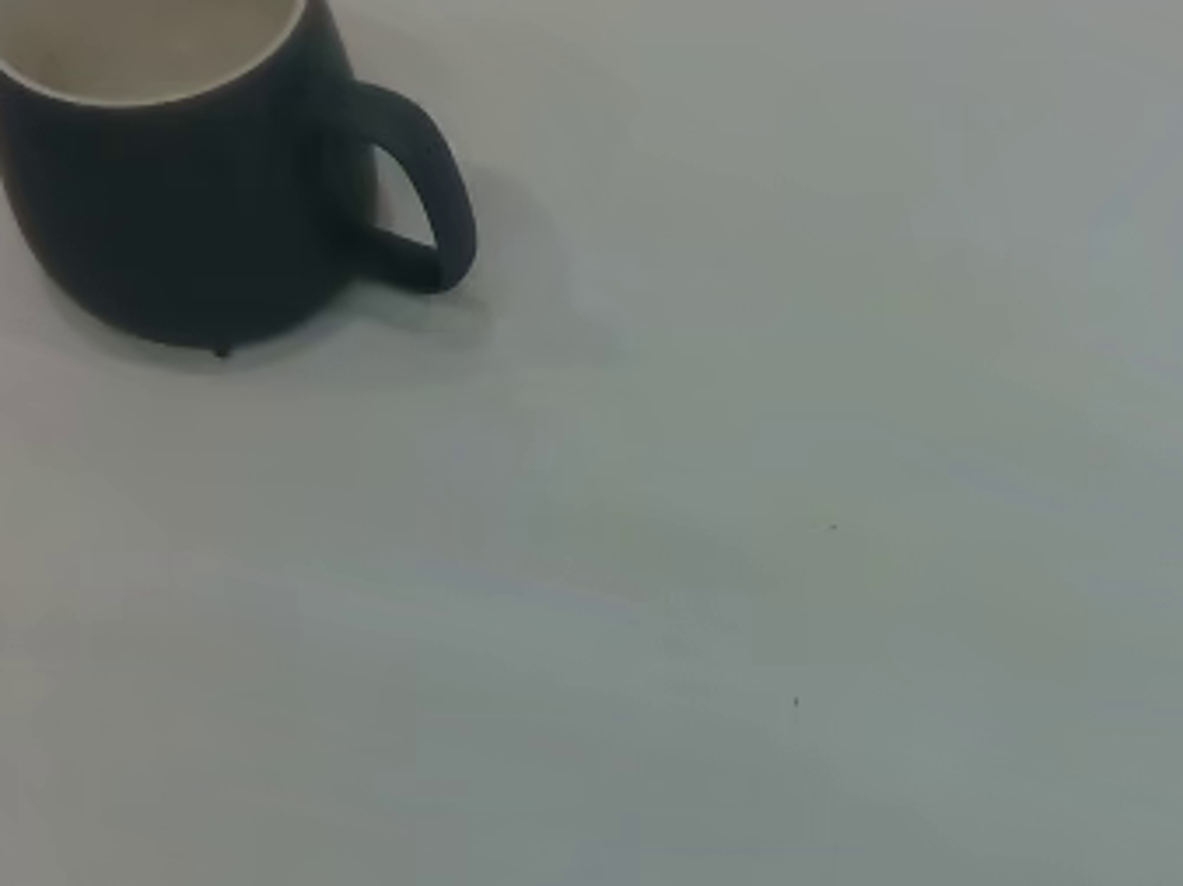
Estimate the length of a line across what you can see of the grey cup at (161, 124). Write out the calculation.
Real size ~ 9.1 cm
Opposite edges: (2, 171), (351, 68)
Apparent size = sqrt((351 - 2)**2 + (171 - 68)**2) = 364 px
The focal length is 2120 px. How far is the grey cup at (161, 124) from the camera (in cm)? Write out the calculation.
Depth = focal length * real size / apparent size = 2120 * 9.1 / 364 = 53.0 cm
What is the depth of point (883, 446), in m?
0.571
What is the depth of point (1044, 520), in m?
0.560
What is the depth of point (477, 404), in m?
0.574
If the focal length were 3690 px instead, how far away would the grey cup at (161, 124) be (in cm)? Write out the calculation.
Depth = focal length * real size / apparent size = 3690 * 9.1 / 364 = 92.2 cm
